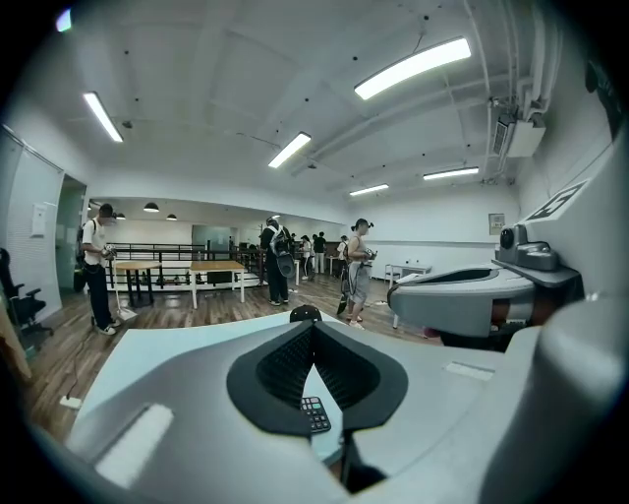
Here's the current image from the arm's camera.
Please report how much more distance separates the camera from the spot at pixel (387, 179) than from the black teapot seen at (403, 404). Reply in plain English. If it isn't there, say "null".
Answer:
null
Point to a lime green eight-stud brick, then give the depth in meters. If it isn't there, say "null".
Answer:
null
